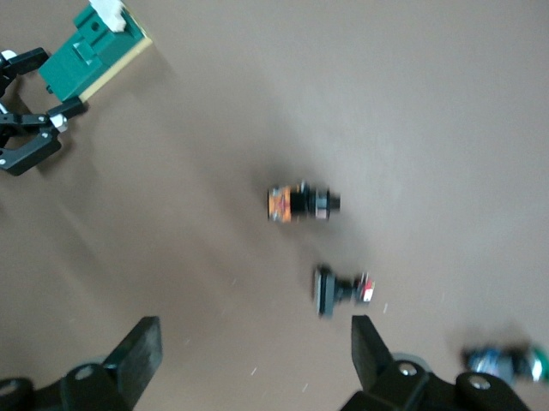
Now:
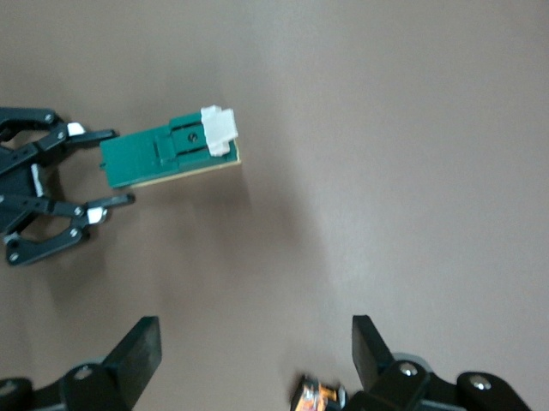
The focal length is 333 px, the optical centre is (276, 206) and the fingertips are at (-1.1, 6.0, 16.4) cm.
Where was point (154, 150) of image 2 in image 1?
[77, 55]
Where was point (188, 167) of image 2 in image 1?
[107, 56]
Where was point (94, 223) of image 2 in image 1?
[62, 130]
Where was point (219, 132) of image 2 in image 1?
[107, 8]
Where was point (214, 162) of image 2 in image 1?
[126, 44]
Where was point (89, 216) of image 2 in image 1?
[53, 122]
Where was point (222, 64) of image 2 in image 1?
out of view
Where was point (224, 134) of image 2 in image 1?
[111, 7]
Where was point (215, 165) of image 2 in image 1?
[131, 50]
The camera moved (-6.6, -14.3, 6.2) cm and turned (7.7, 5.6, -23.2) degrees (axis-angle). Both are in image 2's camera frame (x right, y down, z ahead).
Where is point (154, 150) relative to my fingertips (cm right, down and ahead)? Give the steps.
In image 1: (77, 55)
Lens distortion: small
Without the rotation = (77, 55) rotated by (-7.7, -5.6, 23.2) degrees = (114, 28)
Disparity in y = 28 − 150 = -122 px
Pixels from centre = 28 − 206 = -178 px
Depth = (focal length × move down − pixels from centre × move ahead) / disparity = (333 × (-14.3) − (-178) × 6.2) / (-122) = (-4761.9 − (-1103.6)) / (-122) = -3658.3 / (-122) = 30.0 cm
Right of the camera = (x − centre x) × depth / focal length = (154 − 276) × 30.0 / 333 = -11.0 cm
Down from the camera = (y − centre y) × depth / focal length = (150 − 206) × 30.0 / 333 = -5.0 cm
Offset = (right, down, depth) − fingertips = (-11.0, -5.0, 30.0) − (-1.1, 6.0, 16.4) = (-9.9, -11.0, 13.6) cm
If I closed now, would that point be between the fingertips? no
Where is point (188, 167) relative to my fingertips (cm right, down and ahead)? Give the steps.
In image 1: (107, 56)
Lens distortion: small
Without the rotation = (107, 56) rotated by (-7.7, -5.6, 23.2) degrees = (141, 42)
Disparity in y = 42 − 167 = -125 px
Pixels from centre = 42 − 206 = -164 px
Depth = (focal length × move down − pixels from centre × move ahead) / disparity = (333 × (-14.3) − (-164) × 6.2) / (-125) = (-4761.9 − (-1016.8)) / (-125) = -3745.1 / (-125) = 30.0 cm
Right of the camera = (x − centre x) × depth / focal length = (188 − 276) × 30.0 / 333 = -7.9 cm
Down from the camera = (y − centre y) × depth / focal length = (167 − 206) × 30.0 / 333 = -3.5 cm
Offset = (right, down, depth) − fingertips = (-7.9, -3.5, 30.0) − (-1.1, 6.0, 16.4) = (-6.8, -9.5, 13.6) cm
If I closed now, would that point be between the fingertips? no
